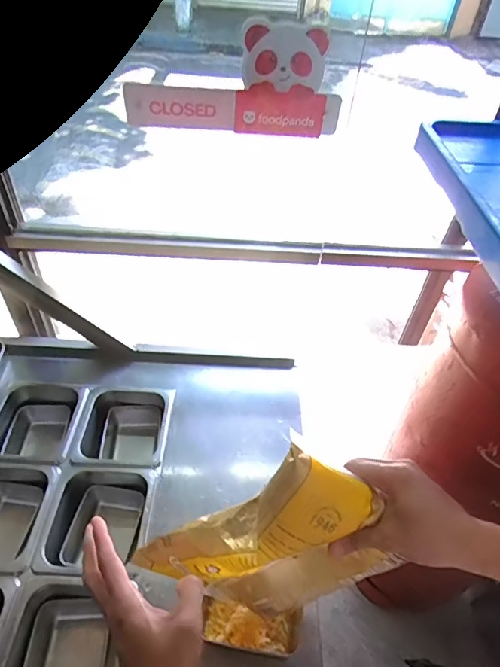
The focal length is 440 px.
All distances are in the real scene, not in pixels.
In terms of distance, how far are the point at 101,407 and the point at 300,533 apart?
58.6 centimetres

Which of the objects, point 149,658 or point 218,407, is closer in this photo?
point 149,658

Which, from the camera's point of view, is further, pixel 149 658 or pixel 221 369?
pixel 221 369

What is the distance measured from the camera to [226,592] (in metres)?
0.57

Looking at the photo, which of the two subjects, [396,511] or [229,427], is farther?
[229,427]

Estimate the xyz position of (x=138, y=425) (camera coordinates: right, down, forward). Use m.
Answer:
(-0.243, 0.200, 0.955)

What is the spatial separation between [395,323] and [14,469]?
2170 mm

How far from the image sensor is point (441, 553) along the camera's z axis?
0.40 metres

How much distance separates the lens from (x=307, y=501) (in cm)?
40.4

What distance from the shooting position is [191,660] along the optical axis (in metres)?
0.35

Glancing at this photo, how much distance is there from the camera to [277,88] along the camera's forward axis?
0.70m

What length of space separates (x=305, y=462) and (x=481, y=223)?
13.43 inches

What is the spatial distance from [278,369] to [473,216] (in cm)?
53.1

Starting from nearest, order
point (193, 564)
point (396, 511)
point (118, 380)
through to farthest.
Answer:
point (396, 511) < point (193, 564) < point (118, 380)

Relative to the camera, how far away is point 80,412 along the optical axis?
0.84 meters

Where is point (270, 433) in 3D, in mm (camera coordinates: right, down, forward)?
(39, 189, 833)

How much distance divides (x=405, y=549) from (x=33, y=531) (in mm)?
568

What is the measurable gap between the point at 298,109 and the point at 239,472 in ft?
2.06

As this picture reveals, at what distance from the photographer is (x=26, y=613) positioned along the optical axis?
23.55 inches

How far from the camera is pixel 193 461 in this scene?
30.74 inches

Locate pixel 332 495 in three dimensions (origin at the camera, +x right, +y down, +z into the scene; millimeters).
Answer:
(77, 151, 410)

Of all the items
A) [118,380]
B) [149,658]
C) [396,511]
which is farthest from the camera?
[118,380]

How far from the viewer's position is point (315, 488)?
1.327 feet
